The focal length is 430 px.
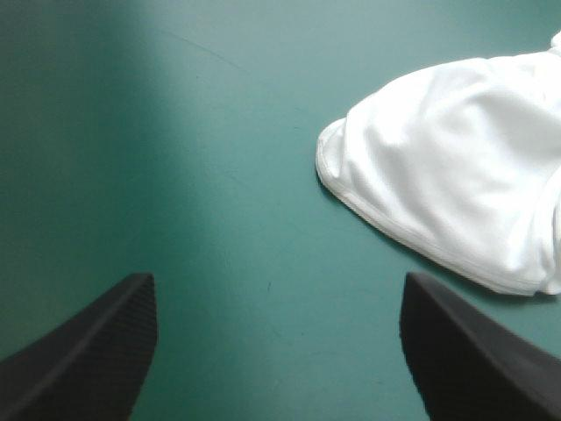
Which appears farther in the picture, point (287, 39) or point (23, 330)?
point (287, 39)

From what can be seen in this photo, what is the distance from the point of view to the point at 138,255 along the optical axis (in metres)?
0.248

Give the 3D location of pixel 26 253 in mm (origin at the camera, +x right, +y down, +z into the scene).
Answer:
(-144, 38, 253)

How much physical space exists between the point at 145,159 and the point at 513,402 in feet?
0.887

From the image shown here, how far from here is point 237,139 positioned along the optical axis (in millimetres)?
307

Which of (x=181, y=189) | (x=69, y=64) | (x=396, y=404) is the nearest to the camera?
(x=396, y=404)

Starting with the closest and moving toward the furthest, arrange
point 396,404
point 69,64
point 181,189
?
1. point 396,404
2. point 181,189
3. point 69,64

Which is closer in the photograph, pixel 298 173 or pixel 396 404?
pixel 396 404

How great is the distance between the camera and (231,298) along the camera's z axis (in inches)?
8.96

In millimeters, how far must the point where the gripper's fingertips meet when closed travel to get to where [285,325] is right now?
103

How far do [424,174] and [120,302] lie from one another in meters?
0.190

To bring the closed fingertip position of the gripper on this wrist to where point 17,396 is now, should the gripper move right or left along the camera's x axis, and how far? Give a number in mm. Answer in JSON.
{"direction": "left", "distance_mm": 39}

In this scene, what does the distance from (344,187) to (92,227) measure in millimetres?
154

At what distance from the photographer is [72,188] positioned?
0.286 metres

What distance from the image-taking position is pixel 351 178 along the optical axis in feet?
0.854

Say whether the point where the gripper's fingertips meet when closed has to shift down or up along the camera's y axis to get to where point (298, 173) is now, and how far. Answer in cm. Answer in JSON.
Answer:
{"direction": "up", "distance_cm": 4.2}

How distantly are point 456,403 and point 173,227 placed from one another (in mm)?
199

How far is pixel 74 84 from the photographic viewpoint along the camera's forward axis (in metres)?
0.364

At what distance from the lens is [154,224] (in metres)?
0.262

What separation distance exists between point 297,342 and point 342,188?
0.096 metres

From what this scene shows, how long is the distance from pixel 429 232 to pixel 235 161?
13.2 cm

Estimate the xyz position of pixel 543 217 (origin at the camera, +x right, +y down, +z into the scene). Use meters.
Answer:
(0.138, 0.015, 0.228)

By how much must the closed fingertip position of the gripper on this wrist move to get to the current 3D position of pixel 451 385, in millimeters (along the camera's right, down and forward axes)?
(35, 9, -30)

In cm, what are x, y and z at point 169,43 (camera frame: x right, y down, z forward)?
(-9.8, -13.3, 39.8)

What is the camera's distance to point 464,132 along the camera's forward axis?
244 mm

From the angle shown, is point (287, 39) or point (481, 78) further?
point (287, 39)

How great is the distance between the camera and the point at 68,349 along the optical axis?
0.259 ft
